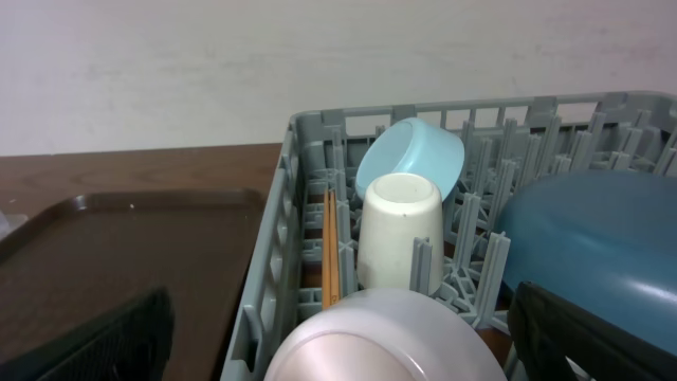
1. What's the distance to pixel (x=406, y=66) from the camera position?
0.548 meters
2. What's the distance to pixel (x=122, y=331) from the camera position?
0.070 meters
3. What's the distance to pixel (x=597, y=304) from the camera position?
0.204 meters
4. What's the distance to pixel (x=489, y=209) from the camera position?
0.400 meters
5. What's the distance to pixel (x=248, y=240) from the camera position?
0.384 meters
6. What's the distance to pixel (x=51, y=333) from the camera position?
0.290 meters
